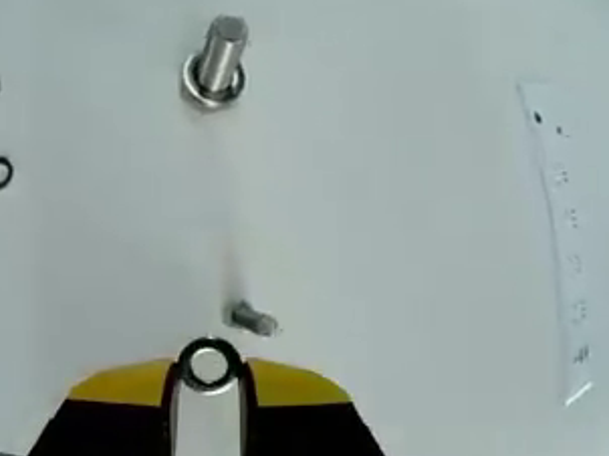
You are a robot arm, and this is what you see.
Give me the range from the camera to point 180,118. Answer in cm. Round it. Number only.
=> 23
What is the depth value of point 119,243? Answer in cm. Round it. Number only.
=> 21
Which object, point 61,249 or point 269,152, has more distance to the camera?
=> point 269,152
